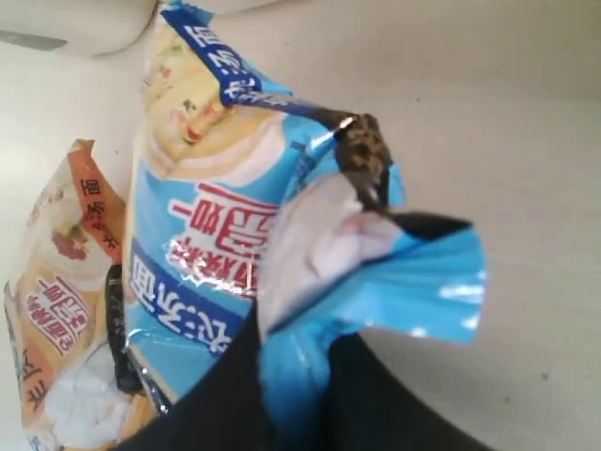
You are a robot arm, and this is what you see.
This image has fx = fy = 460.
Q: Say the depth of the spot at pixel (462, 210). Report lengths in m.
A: 0.138m.
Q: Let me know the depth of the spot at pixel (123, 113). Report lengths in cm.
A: 30.9cm.
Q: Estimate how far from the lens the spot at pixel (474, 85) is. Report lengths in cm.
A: 13.8cm.
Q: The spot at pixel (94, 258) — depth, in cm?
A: 24.3cm.
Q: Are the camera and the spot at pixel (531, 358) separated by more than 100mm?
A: Yes.
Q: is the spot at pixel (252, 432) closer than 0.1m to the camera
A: Yes.
